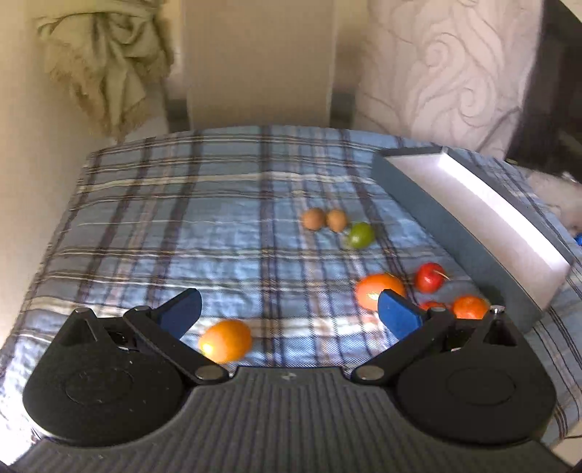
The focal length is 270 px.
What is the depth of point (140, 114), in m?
0.414
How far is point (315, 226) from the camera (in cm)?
28.4
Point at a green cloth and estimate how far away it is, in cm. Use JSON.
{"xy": [106, 50], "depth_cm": 28.4}
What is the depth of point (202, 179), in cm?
35.7
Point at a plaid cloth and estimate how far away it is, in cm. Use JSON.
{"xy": [204, 211], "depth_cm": 30.7}
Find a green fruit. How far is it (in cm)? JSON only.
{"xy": [360, 235], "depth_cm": 26.5}
